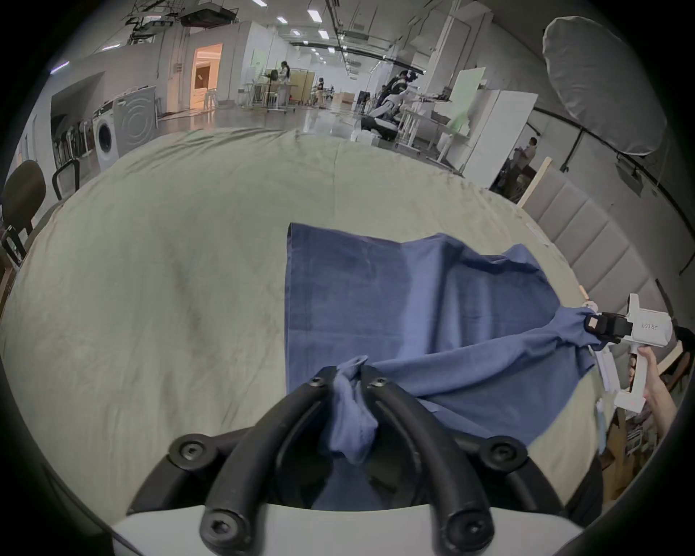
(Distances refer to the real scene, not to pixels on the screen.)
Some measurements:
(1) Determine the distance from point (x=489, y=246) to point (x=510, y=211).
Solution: 0.584 m
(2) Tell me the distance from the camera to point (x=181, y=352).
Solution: 0.127 m
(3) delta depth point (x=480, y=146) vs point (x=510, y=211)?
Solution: 1.579 m
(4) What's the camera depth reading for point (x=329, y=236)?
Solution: 0.247 m
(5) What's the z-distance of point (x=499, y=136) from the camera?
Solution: 1.843 m
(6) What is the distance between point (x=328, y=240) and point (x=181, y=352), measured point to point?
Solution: 0.194 m
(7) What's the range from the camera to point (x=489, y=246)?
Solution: 0.389 m
